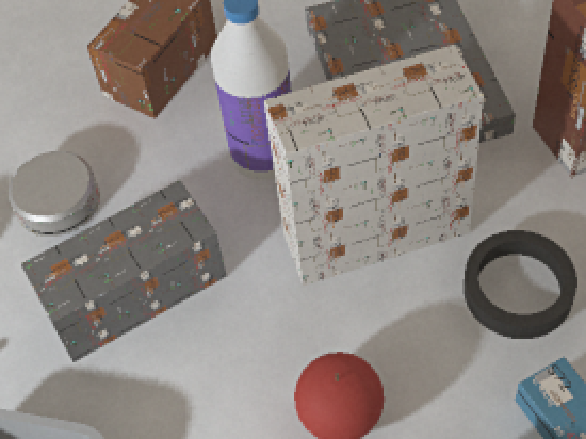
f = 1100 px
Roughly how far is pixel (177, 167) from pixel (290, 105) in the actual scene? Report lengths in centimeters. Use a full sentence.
A straight line from pixel (177, 167) to pixel (290, 105) would be 26.5cm long.
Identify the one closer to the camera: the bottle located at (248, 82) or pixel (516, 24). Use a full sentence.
Of pixel (516, 24) and the bottle located at (248, 82), the one nearer the lens is the bottle located at (248, 82).
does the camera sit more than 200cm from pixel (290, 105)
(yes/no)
no
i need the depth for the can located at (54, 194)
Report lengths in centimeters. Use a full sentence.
The camera is separated from the can located at (54, 194) by 106.9cm.
